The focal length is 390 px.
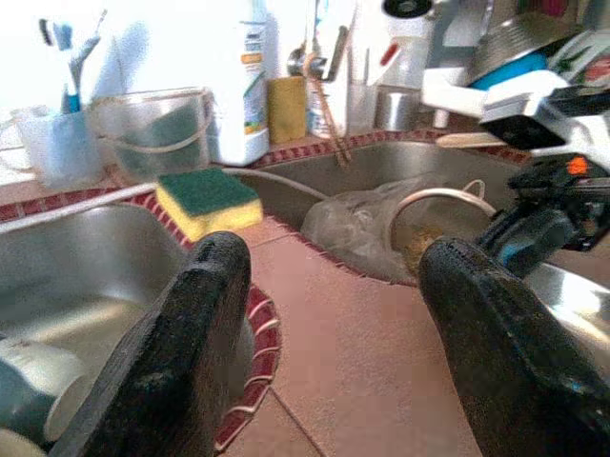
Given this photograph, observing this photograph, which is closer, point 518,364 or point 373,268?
point 518,364

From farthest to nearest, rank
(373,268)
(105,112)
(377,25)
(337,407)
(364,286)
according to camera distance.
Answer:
(377,25)
(373,268)
(105,112)
(364,286)
(337,407)

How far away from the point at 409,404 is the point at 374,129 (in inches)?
21.60

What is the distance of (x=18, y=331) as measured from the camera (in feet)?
1.285

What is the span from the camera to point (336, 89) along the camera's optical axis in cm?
57.2

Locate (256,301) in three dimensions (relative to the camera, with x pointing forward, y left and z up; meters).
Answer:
(0.258, 0.035, -0.051)

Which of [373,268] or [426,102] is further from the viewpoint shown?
[426,102]

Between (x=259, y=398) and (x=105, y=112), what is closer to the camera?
(x=259, y=398)

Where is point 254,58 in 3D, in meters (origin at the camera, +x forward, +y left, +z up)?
(0.446, 0.065, 0.194)

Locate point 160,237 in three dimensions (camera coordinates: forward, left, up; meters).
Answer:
(0.370, 0.144, -0.012)

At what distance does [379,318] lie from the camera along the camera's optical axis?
0.790ft

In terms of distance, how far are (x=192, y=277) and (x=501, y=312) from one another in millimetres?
59

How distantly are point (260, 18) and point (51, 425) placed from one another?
445mm

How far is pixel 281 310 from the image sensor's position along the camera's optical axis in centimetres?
24.7

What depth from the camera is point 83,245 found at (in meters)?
0.400

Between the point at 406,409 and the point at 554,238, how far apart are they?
4.92 inches

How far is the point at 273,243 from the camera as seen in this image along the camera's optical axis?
324mm

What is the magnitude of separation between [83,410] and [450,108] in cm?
67.4

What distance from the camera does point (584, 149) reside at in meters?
0.222

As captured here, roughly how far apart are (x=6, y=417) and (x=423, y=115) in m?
0.692

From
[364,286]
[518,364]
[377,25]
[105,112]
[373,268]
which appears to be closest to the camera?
[518,364]

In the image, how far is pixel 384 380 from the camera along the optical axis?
200 mm

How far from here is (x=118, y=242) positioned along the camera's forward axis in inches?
16.17
